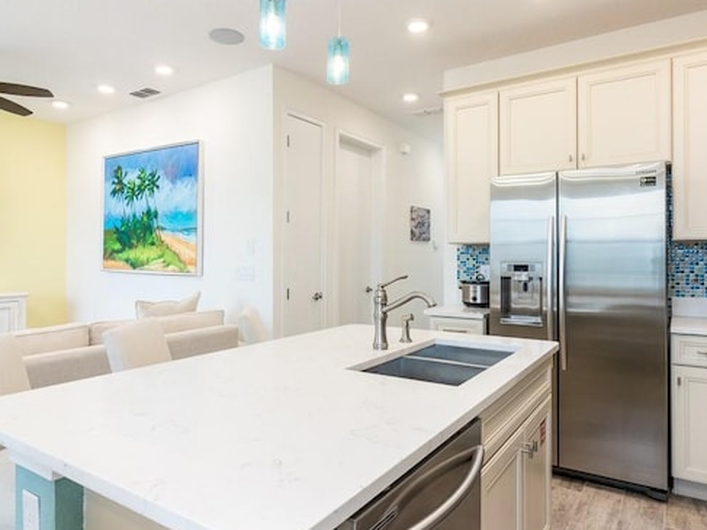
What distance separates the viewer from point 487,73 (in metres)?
3.72

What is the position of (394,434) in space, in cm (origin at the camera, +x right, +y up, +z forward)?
(9, -36, 102)

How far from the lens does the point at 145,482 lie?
0.80 meters

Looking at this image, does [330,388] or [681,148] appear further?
[681,148]

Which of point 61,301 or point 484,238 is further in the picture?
point 61,301

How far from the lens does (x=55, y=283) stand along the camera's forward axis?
562 centimetres

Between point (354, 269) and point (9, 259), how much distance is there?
3794mm

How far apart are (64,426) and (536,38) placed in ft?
11.5

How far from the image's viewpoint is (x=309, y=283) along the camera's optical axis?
4.17 meters

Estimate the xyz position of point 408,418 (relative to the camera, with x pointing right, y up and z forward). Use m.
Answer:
(0.13, -0.36, 1.12)

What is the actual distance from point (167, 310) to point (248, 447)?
3015 millimetres

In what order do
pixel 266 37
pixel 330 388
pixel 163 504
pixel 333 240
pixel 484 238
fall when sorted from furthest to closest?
pixel 333 240 → pixel 484 238 → pixel 266 37 → pixel 330 388 → pixel 163 504

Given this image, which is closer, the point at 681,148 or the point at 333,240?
the point at 681,148

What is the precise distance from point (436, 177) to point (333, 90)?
225 cm

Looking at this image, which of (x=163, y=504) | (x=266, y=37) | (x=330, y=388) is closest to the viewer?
(x=163, y=504)

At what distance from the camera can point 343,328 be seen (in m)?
2.50

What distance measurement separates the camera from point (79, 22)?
3.18 m

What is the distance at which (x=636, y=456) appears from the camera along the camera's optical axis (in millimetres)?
2665

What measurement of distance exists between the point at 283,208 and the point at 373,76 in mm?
1338

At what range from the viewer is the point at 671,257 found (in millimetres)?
3105

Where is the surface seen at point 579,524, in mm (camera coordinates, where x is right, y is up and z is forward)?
(1130, -1297, 2397)

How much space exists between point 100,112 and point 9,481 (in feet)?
15.3

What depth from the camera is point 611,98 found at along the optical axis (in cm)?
302
